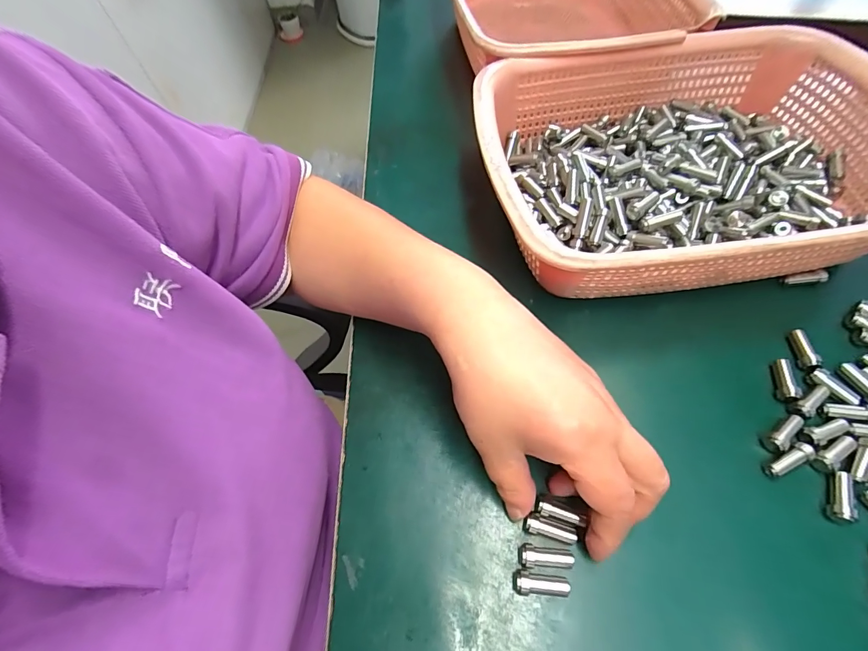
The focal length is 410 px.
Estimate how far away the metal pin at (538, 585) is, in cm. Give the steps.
Edge pixels: (512, 582), (570, 584)
Actual span ~ 2.9 cm
Span in the image = sqrt((570 - 512)**2 + (584 - 582)**2) = 58 px
Depth = focal length * actual span / span in the image = 410 * 2.9 / 58 = 20.5 cm
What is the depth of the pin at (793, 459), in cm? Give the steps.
Edge pixels: (766, 473), (812, 446)
Actual span ~ 3.0 cm
Span in the image = sqrt((812 - 766)**2 + (473 - 446)**2) = 53 px
Depth = focal length * actual span / span in the image = 410 * 3.0 / 53 = 23.2 cm
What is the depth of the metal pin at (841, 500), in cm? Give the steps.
Edge pixels: (841, 470), (841, 523)
Actual span ~ 2.8 cm
Span in the image = 523 - 470 = 53 px
Depth = focal length * actual span / span in the image = 410 * 2.8 / 53 = 21.7 cm
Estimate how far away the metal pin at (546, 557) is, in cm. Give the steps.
Edge pixels: (517, 555), (574, 557)
Actual span ~ 2.9 cm
Span in the image = sqrt((574 - 517)**2 + (557 - 555)**2) = 57 px
Depth = focal length * actual span / span in the image = 410 * 2.9 / 57 = 20.9 cm
